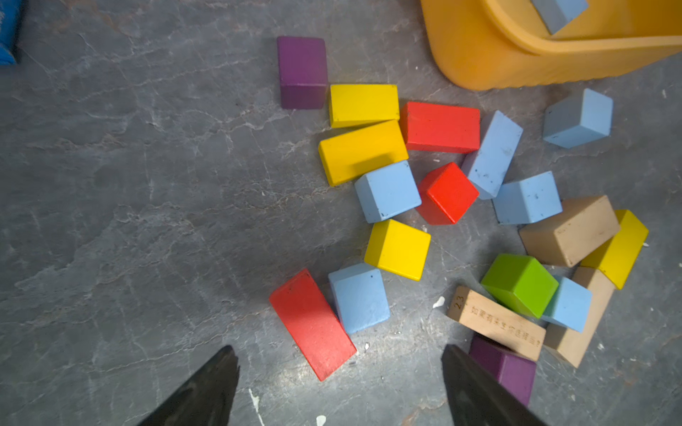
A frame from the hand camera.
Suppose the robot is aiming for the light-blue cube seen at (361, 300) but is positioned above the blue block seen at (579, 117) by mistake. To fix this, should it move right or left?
left
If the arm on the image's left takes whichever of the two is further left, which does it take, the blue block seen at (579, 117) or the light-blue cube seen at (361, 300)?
the light-blue cube
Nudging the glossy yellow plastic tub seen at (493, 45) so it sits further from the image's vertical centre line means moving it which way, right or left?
right
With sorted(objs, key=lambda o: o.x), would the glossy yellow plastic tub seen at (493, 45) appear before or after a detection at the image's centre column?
after
